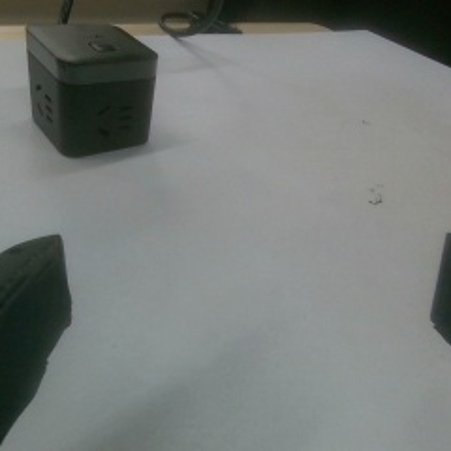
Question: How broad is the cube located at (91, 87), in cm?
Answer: roughly 7.2 cm

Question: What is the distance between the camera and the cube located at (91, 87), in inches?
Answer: roughly 8.5 in

